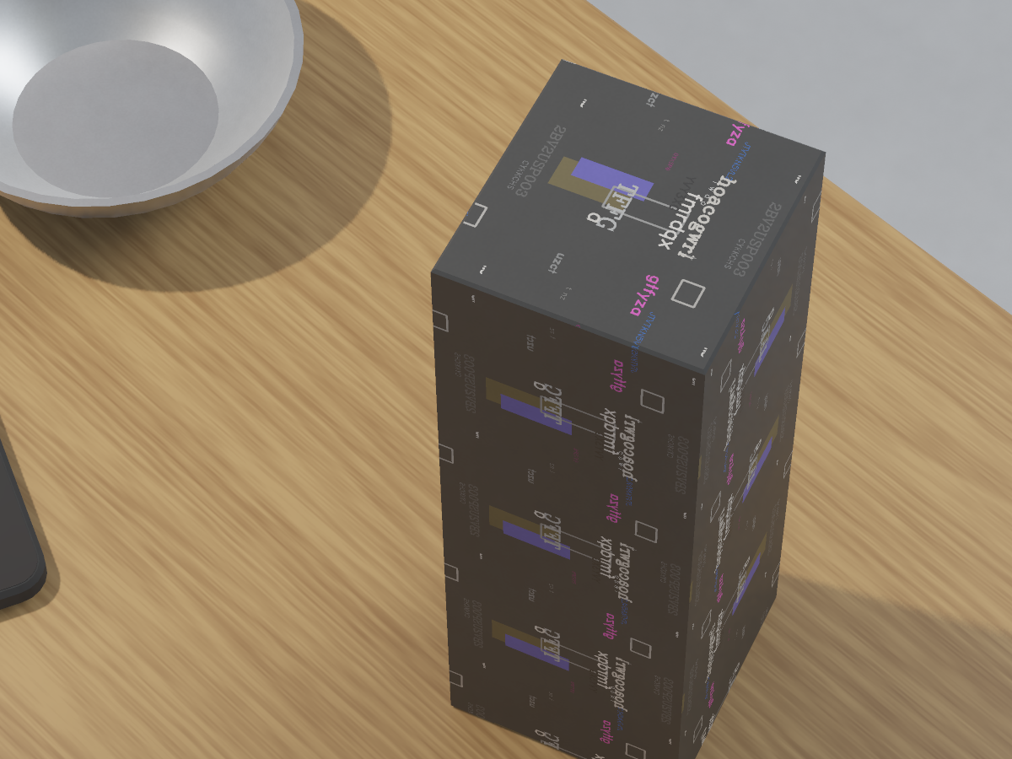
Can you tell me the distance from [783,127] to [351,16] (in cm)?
89.7

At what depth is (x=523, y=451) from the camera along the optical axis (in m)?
0.791

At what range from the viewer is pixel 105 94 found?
1043mm

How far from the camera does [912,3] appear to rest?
199.3cm

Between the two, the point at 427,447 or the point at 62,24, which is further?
the point at 62,24

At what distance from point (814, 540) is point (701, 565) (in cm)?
14.3

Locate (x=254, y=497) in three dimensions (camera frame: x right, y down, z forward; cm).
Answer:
(-7.5, 3.5, 95.6)

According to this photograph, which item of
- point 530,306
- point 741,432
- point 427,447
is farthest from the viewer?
point 427,447

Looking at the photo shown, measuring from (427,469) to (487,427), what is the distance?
172 mm

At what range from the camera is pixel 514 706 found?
89.7 cm

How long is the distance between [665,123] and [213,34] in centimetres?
30.9

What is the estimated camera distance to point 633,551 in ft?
2.639

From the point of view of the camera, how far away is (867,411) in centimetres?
97.2

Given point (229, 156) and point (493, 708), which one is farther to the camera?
point (229, 156)

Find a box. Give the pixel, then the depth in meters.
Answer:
(619, 413), 0.759 meters

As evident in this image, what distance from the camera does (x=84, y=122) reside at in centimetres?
103.6

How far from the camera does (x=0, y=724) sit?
91.2cm

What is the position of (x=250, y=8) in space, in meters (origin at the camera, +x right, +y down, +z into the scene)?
(-0.083, -0.120, 1.039)
